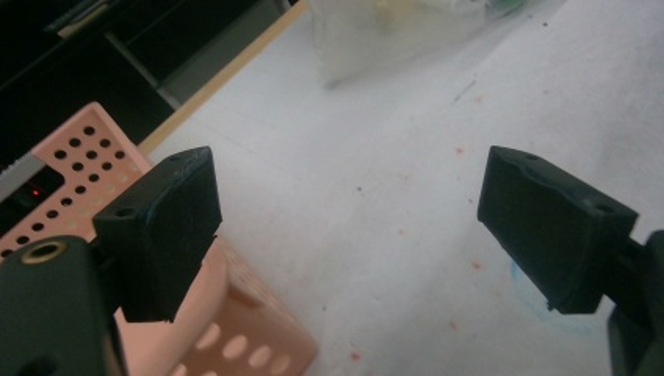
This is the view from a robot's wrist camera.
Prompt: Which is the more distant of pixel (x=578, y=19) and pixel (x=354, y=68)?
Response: Pixel (x=354, y=68).

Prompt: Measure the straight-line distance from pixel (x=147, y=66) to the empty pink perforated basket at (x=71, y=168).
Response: 1371 mm.

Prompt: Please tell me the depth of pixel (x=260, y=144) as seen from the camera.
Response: 291 mm.

